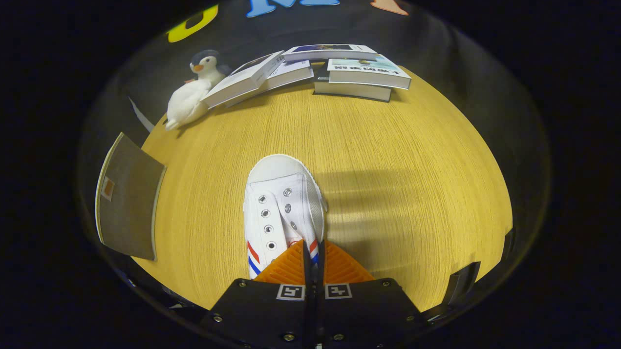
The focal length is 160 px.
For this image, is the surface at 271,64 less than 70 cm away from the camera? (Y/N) Y
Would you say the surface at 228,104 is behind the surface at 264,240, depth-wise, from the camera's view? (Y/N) Y
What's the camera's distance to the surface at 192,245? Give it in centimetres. 18 cm
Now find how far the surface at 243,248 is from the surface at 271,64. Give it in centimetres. 45 cm
